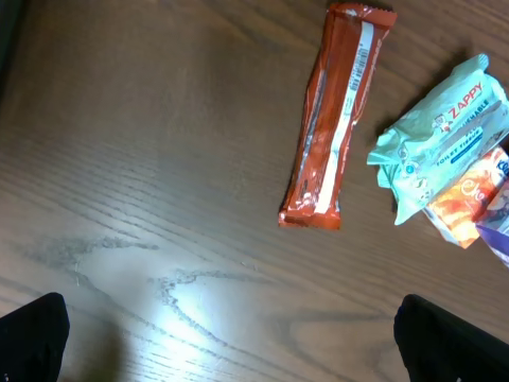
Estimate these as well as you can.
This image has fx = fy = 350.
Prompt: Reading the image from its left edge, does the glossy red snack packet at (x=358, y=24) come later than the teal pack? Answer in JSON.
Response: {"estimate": "no"}

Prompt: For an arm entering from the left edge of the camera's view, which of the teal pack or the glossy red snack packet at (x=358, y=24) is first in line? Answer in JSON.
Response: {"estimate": "the glossy red snack packet"}

